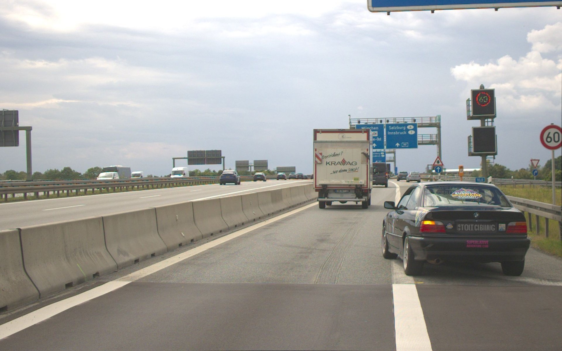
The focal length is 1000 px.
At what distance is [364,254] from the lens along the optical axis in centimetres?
1810

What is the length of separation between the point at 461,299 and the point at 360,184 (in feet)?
86.3

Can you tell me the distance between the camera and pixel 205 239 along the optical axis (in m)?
21.5

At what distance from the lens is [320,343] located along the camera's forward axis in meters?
8.89

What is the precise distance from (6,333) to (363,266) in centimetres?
754

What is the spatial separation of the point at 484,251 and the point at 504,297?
1097 millimetres

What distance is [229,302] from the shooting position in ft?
38.4

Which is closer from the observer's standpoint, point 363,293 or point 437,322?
point 437,322

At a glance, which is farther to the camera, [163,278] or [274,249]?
[274,249]

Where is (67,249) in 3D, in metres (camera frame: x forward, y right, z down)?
(13.02, -2.74, 1.00)

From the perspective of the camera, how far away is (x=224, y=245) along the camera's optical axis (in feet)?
66.6

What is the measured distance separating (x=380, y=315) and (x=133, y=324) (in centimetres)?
257

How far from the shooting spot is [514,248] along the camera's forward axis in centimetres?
1327

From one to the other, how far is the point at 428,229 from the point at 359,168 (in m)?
24.8

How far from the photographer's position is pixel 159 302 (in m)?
11.6

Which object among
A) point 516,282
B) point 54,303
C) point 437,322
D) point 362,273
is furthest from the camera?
point 362,273

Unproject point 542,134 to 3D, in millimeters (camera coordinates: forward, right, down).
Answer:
(29165, 7666, -1075)

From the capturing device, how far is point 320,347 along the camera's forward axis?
343 inches

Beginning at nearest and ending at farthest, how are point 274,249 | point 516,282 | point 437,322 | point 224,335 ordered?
point 224,335 → point 437,322 → point 516,282 → point 274,249

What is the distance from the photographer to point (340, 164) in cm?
3811

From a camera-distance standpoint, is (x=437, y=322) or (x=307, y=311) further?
(x=307, y=311)

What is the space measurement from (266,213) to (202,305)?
2012 centimetres

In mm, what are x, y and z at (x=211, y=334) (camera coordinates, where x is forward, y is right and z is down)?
(9373, -636, 1513)
